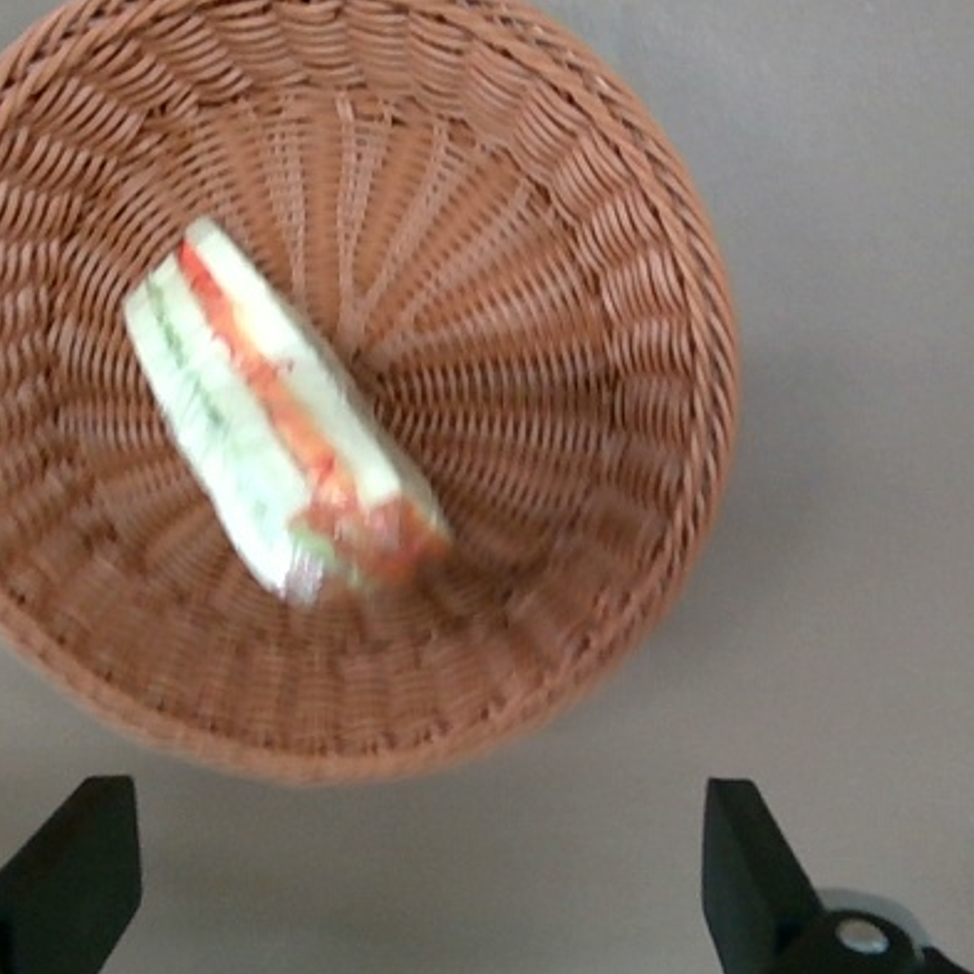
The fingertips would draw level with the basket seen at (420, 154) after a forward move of 212 millimeters.
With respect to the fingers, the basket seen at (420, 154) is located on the left.
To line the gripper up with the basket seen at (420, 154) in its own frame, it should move 16 millimeters left and 139 millimeters up.
